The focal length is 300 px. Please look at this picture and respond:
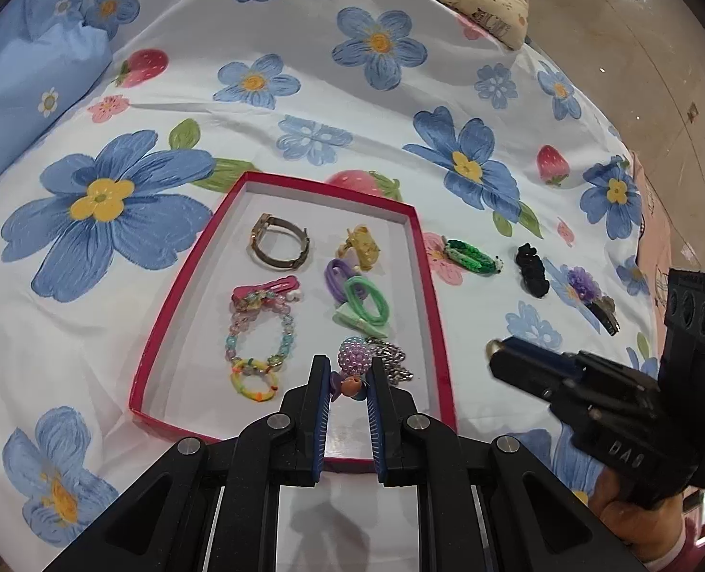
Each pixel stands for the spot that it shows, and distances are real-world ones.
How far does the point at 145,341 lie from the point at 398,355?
7.79 inches

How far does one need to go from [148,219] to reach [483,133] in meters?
0.622

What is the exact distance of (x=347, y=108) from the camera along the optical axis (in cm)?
45.0

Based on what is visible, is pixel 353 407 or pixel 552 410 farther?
pixel 353 407

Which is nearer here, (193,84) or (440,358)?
(440,358)

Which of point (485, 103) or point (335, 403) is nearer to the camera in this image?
point (335, 403)

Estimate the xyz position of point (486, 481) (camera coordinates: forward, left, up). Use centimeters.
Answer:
(6.1, -3.7, -5.3)

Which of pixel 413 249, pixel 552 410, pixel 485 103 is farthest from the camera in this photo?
pixel 485 103

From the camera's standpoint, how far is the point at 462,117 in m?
0.507

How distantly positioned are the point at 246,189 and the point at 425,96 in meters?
0.391

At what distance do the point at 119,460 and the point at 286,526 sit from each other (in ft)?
0.328

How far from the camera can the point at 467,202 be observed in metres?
0.444

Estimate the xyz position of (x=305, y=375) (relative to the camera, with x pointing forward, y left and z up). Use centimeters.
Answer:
(20.5, 3.4, -6.5)

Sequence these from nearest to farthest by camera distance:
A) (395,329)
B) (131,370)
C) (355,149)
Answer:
(131,370) < (395,329) < (355,149)

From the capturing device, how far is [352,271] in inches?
10.31

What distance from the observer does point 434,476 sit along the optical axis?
57 mm

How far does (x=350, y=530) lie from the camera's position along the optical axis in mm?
127

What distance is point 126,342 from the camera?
0.548ft

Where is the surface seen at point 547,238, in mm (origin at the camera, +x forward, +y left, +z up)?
(526, -415, 103)

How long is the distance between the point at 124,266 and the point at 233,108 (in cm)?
29.9

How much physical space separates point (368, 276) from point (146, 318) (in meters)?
0.204

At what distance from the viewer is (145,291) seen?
198 mm

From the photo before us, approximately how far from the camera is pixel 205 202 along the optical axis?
279mm
